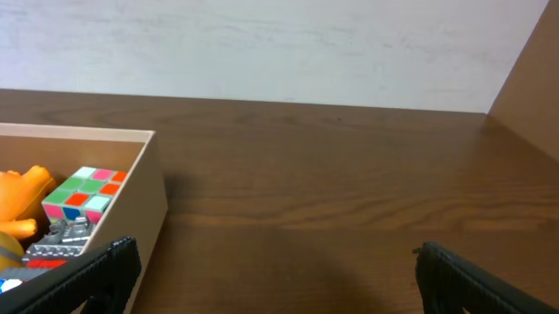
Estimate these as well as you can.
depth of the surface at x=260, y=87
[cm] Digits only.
59.0
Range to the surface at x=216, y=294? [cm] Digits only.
25.0
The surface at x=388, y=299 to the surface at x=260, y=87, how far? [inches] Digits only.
17.5
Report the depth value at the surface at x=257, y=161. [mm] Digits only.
423
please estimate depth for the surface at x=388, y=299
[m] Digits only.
0.261
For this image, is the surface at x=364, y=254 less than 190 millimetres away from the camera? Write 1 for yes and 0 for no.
0
